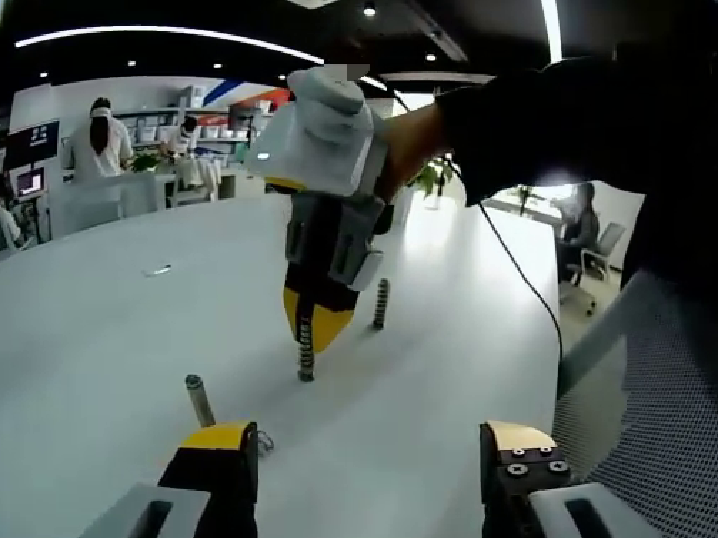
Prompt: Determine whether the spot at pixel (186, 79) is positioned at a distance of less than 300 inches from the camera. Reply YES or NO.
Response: YES

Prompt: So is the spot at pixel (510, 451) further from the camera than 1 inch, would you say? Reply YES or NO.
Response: YES

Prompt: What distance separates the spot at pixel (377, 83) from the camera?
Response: 189.8 inches

